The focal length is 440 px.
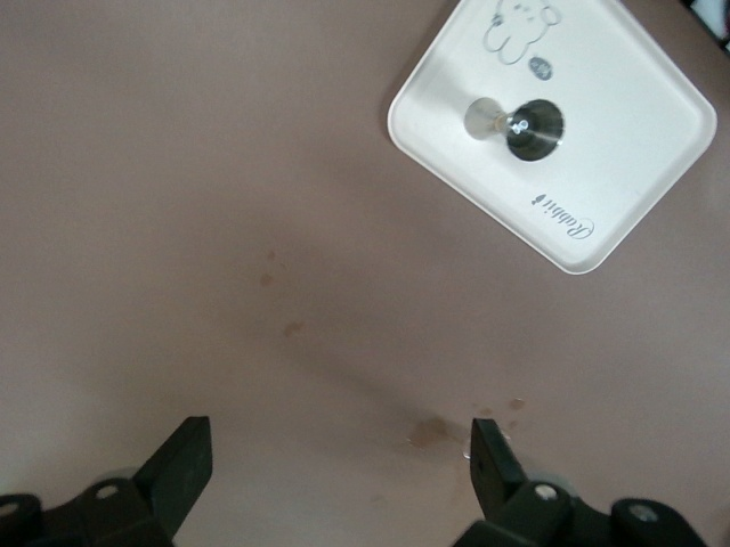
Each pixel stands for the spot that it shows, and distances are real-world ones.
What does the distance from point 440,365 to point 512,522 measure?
0.476 metres

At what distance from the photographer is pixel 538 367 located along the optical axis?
584 mm

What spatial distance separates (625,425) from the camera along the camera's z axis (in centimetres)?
65.0

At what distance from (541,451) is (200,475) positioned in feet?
2.048

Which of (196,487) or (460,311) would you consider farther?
(460,311)

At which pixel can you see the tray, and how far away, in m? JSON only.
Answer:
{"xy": [639, 181], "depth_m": 0.490}

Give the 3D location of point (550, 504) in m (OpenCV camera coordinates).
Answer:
(0.041, 0.052, 0.100)

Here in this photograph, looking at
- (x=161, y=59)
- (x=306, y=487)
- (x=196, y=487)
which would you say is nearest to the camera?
(x=196, y=487)

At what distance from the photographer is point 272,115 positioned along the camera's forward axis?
0.419 meters

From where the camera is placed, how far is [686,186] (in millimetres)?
499

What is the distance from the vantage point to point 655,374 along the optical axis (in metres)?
0.614

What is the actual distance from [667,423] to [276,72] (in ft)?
2.357

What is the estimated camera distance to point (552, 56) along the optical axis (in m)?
0.425

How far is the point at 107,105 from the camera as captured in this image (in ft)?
1.307

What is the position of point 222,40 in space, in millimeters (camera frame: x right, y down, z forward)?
(-129, -211, 388)

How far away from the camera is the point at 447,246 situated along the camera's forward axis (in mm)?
497

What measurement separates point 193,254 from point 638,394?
24.51 inches

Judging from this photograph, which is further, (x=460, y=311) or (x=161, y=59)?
(x=460, y=311)
